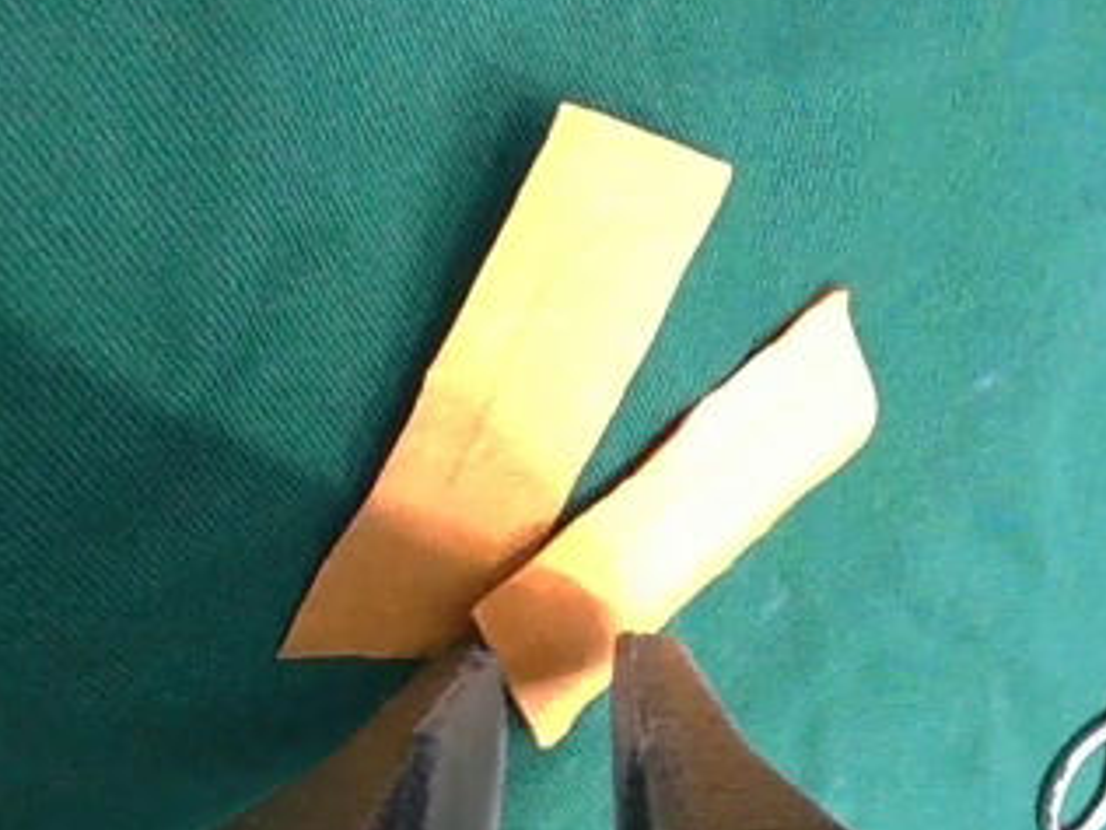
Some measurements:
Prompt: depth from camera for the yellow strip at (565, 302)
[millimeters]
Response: 131

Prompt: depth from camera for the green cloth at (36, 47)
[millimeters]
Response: 94

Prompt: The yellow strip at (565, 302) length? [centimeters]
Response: 5.7

